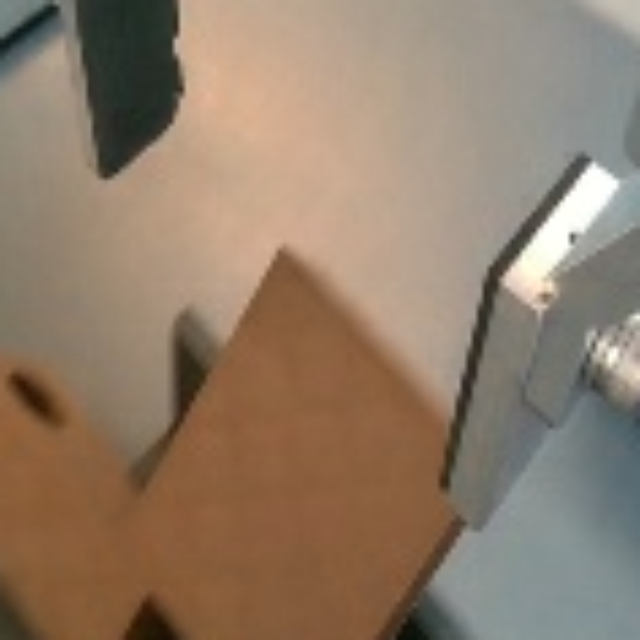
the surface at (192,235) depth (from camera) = 31.6 cm
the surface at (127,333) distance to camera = 29.3 cm
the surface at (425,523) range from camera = 18.0 cm
